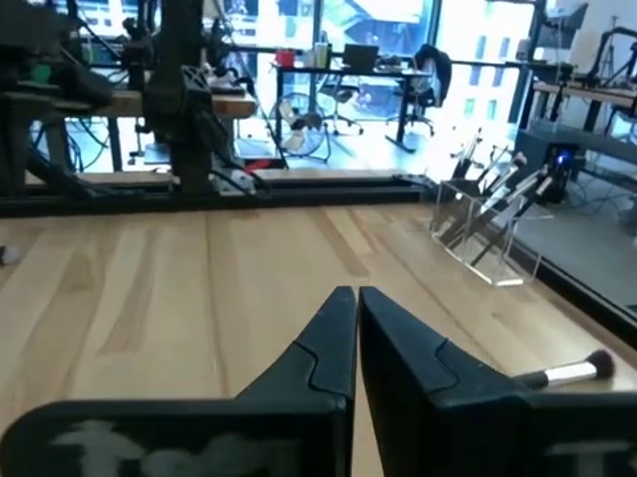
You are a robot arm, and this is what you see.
**Question:** If you measured from the camera, would the spot at (x=548, y=338) or the spot at (x=114, y=183) be closer?
**Answer:** spot at (x=548, y=338)

**Question:** Please tell me the depth of the spot at (x=515, y=47) as seen from the camera. (Unit: inches) Leave out the unit.
**Answer:** 169.7

**Question:** What's nearer the camera in this picture, the spot at (x=449, y=261) or the spot at (x=65, y=102)?
**Answer:** spot at (x=65, y=102)

**Question:** Need depth of the spot at (x=605, y=94) from the camera. (Unit: inches) Leave out the unit.
**Answer:** 115.9

**Question:** Is distance camera to the spot at (x=534, y=114) smaller than 300 inches?
**Answer:** Yes.

